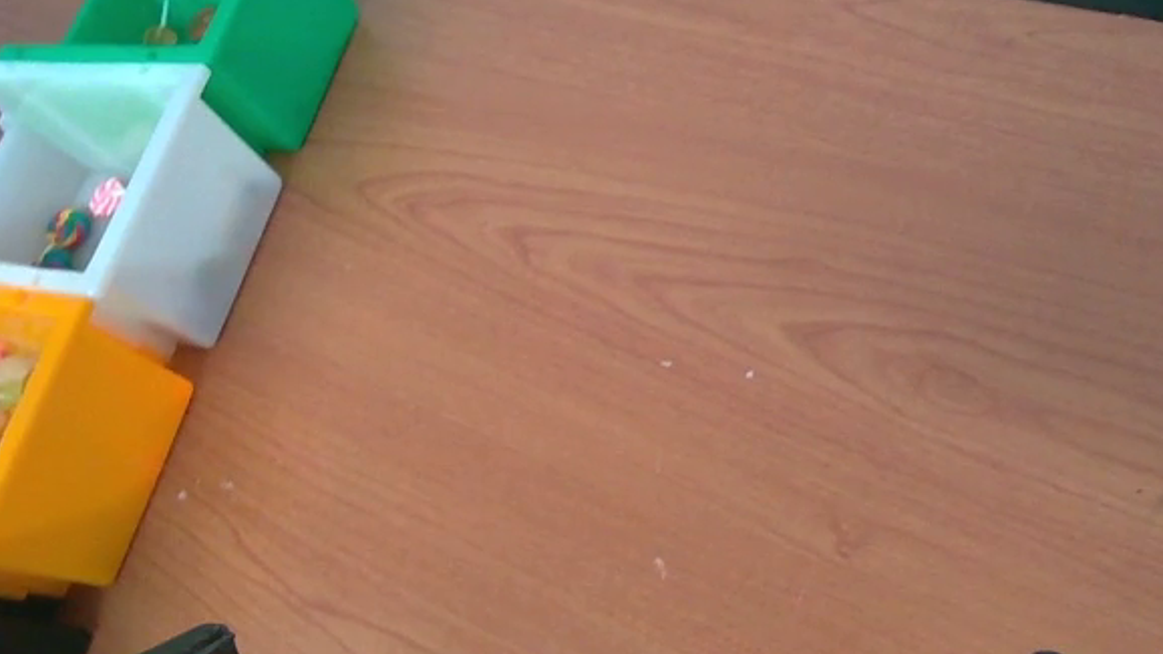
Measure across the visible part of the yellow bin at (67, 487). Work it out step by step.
Real size ~ 12.4 cm
Edges: (86, 300), (86, 582)
Size in pixels = 582 - 300 = 282 px
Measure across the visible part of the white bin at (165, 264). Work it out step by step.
Real size ~ 13.0 cm
Edges: (127, 336), (133, 64)
Size in pixels = sqrt((133 - 127)**2 + (336 - 64)**2) = 272 px
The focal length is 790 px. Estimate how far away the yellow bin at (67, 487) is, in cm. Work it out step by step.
Depth = focal length * real size / size in pixels = 790 * 12.4 / 282 = 34.7 cm
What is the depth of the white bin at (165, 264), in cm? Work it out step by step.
Depth = focal length * real size / size in pixels = 790 * 13.0 / 272 = 37.8 cm
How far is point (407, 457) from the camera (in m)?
0.348
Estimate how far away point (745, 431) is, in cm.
31.5
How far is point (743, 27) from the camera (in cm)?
39.0
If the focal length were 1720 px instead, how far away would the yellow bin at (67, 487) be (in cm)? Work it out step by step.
Depth = focal length * real size / size in pixels = 1720 * 12.4 / 282 = 75.6 cm
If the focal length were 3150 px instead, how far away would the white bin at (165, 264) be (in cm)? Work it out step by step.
Depth = focal length * real size / size in pixels = 3150 * 13.0 / 272 = 150.6 cm
